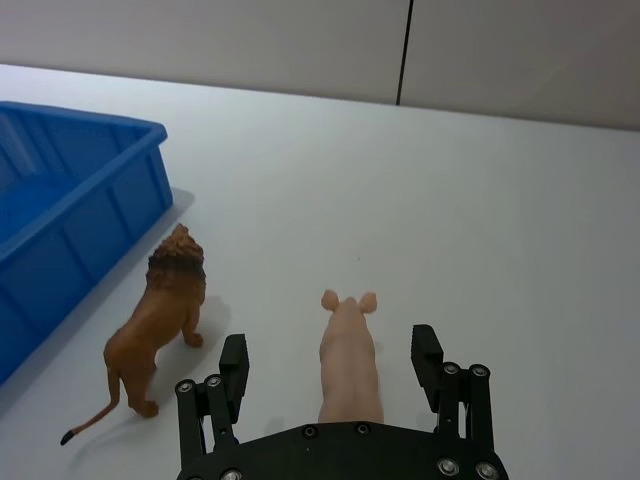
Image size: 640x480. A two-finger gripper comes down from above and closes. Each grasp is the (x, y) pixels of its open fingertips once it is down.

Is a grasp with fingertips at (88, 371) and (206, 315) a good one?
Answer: No

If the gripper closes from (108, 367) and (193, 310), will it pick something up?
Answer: No

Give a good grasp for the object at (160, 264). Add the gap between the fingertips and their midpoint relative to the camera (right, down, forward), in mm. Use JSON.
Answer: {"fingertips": [[138, 285], [204, 317]], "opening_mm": 51, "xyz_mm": [-86, 35, 228]}

